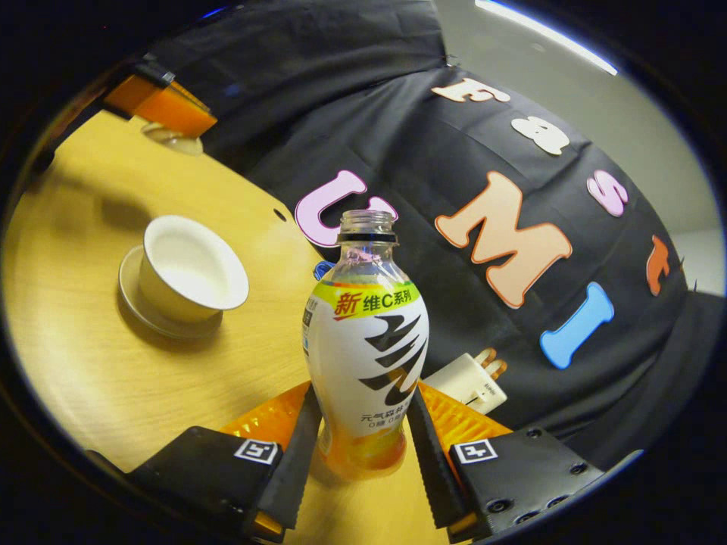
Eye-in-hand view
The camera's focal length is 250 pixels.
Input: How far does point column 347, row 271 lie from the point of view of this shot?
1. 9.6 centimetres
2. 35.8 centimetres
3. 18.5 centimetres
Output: 1.
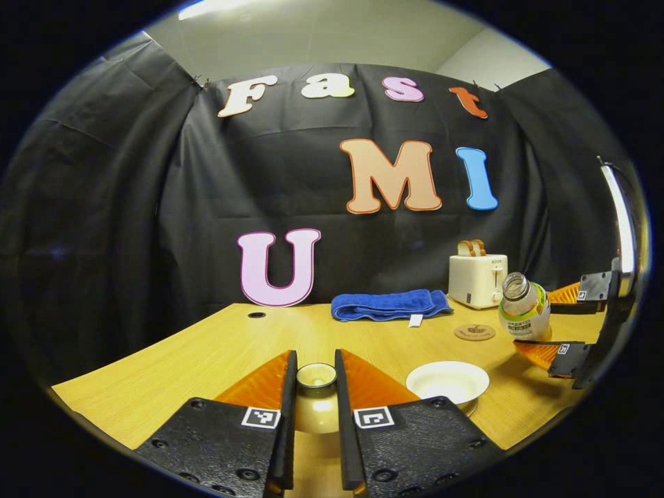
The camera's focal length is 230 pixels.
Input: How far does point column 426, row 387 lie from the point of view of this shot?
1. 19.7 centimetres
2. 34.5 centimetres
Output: 1.
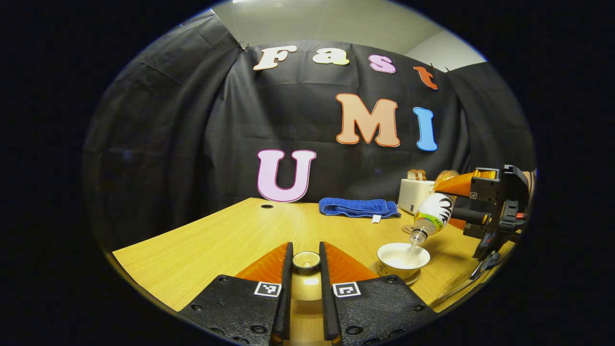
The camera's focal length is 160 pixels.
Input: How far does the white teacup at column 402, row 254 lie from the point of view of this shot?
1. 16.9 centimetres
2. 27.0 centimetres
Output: 1.
